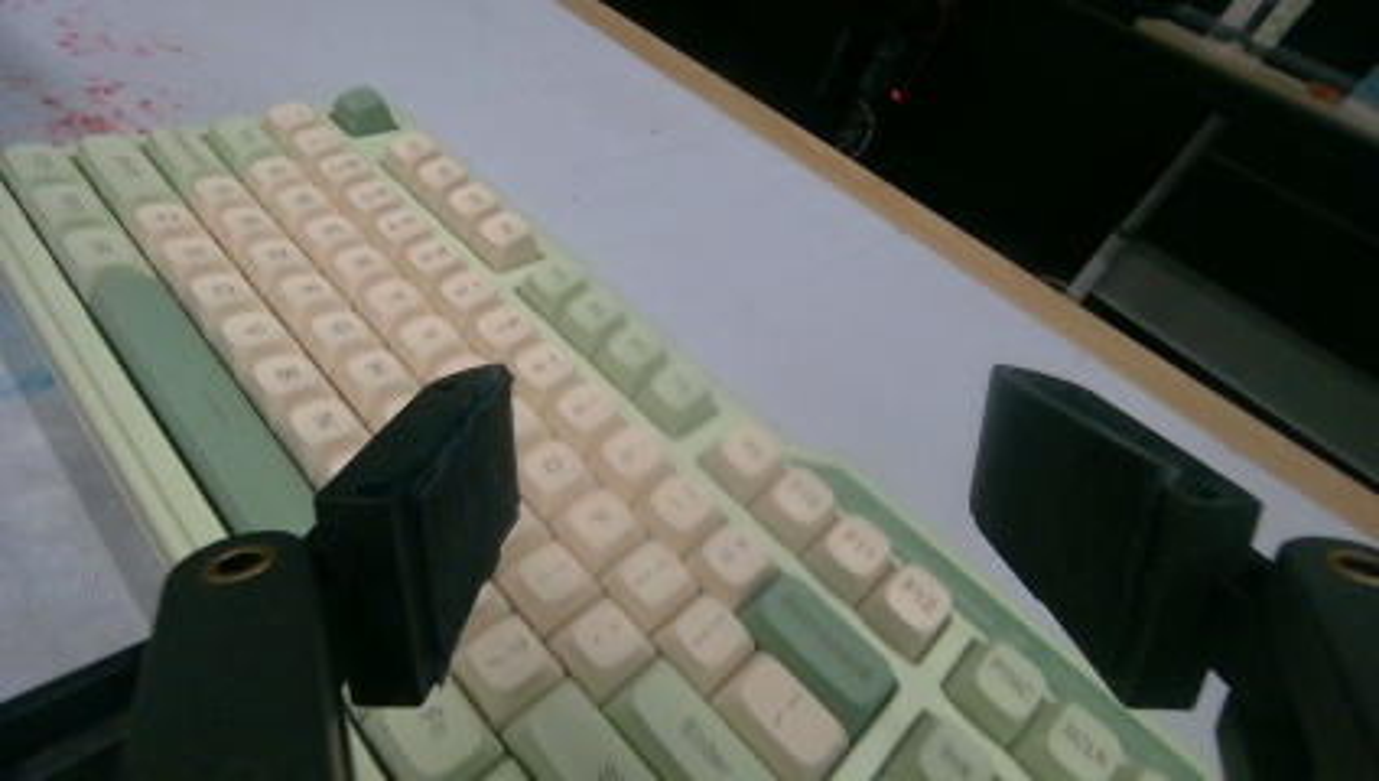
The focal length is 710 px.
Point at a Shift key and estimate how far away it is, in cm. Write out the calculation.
Location: (801, 632)
Opposite edges: (761, 594), (878, 707)
Apparent span = √((878 − 761)² + (707 − 594)²) = 163 px
Physical span ≈ 3.5 cm
Depth = focal length × physical span / apparent span = 710 × 3.5 / 163 = 15.2 cm
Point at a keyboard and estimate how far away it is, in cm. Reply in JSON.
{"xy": [271, 265], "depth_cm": 20.6}
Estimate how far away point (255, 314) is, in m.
0.19
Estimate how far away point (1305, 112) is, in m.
1.02
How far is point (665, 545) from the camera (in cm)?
17.6
